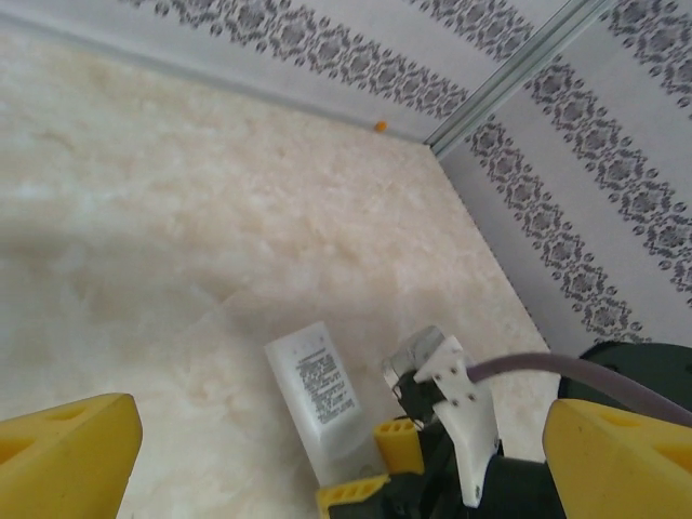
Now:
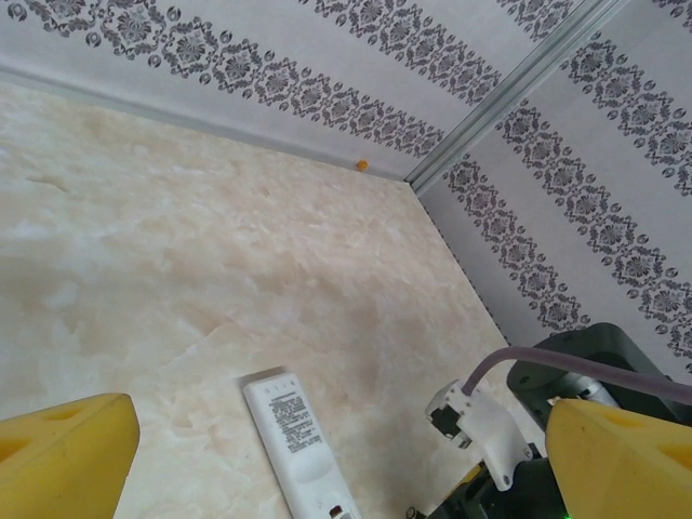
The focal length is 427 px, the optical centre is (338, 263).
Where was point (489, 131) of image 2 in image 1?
[517, 90]
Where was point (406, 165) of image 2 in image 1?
[426, 127]
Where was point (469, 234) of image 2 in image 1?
[492, 200]
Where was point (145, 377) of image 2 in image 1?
[158, 346]
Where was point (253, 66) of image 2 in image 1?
[268, 15]
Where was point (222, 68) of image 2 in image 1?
[234, 17]
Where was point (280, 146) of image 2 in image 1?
[296, 105]
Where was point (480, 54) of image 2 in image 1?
[512, 3]
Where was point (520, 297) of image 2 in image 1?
[543, 267]
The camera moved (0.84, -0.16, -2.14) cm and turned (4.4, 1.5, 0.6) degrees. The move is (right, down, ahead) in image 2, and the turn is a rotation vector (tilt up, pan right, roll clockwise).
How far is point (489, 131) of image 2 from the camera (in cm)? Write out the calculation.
Same point in image 1: (517, 90)
Lens distortion: small
With the camera's turn undone = (517, 90) rotated by (-4.4, -1.5, -0.6) degrees = (498, 127)
Disparity in x = 498 - 489 = 9 px, too small to triangulate
Estimated depth ≈ 78.0 cm
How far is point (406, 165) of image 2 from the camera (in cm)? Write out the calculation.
Same point in image 1: (426, 127)
Lens distortion: small
With the camera's turn undone = (426, 127) rotated by (-4.4, -1.5, -0.6) degrees = (411, 162)
Disparity in x = 411 - 406 = 5 px, too small to triangulate
Estimated depth ≈ 83.3 cm
